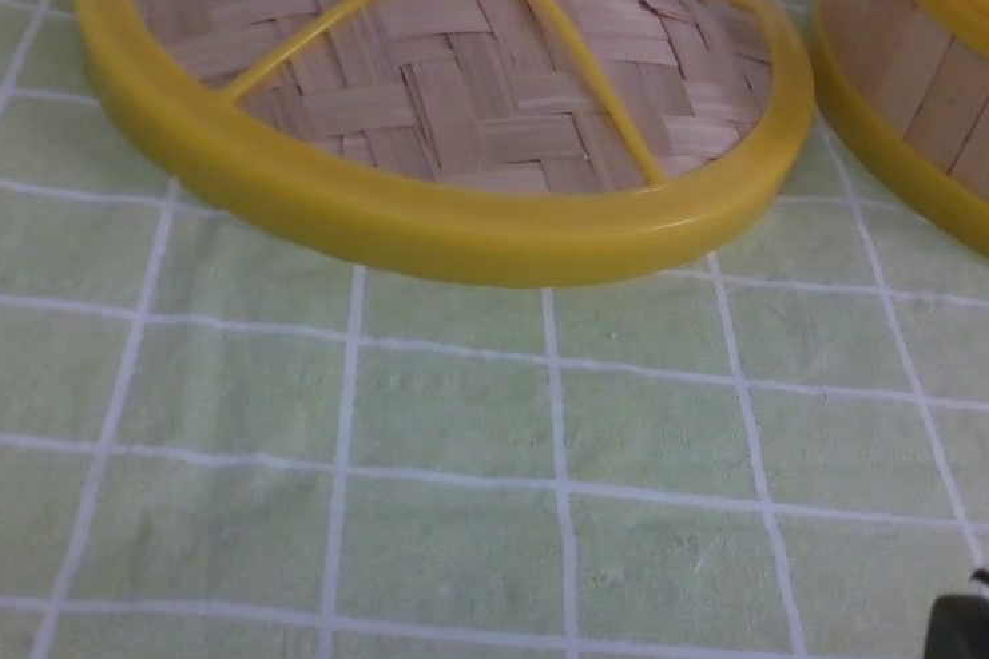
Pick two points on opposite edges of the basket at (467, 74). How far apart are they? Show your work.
Real span ≈ 20.8 cm
Edge pixels: (95, 84), (810, 84)
Span in the image = 810 - 95 = 715 px
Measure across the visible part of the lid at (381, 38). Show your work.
Real span ≈ 18.3 cm
Edge pixels: (155, 38), (765, 38)
Span in the image = 765 - 155 = 610 px
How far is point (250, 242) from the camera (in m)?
0.295
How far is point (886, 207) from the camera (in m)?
0.362
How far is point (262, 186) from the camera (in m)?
0.291
